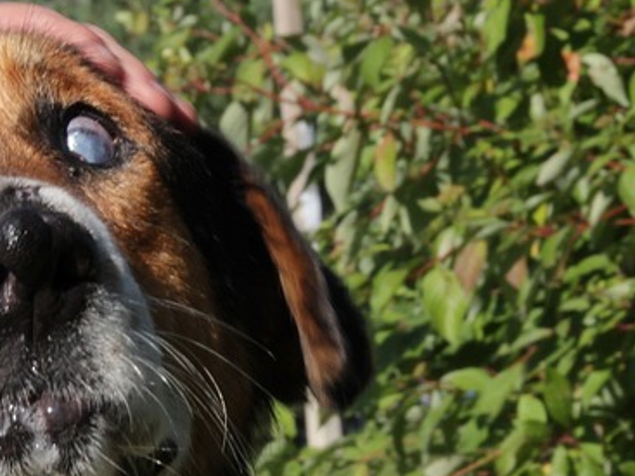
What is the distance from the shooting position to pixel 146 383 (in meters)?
2.25

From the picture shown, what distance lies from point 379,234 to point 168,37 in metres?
0.77

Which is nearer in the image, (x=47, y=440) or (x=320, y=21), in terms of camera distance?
(x=47, y=440)

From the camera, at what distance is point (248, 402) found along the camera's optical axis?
2.86m

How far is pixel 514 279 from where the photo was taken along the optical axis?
12.2ft

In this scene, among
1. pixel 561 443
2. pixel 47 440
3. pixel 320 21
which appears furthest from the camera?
pixel 320 21

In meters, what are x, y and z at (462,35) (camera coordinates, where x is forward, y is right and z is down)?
(4.14, 0.32, -0.45)

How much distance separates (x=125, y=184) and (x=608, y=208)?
4.04ft

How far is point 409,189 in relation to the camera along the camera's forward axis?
3.92 metres

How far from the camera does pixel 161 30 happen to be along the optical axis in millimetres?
5070

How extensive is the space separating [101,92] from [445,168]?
1420 mm

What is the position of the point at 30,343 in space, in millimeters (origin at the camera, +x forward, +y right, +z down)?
(2179, -345, 126)

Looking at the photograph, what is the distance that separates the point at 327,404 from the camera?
2803 mm

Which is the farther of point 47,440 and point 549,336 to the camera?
point 549,336

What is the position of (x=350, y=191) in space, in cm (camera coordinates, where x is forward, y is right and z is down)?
(392, 7, -10)

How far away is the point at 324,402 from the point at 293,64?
130 centimetres

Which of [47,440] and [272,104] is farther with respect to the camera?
[272,104]

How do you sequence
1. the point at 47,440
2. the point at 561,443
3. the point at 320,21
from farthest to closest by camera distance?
the point at 320,21 → the point at 561,443 → the point at 47,440

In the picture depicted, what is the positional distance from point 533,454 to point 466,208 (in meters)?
0.55

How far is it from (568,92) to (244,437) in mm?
1292

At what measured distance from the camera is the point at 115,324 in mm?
2213

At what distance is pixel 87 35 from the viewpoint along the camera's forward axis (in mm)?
2691

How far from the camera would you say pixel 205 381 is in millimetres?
2645
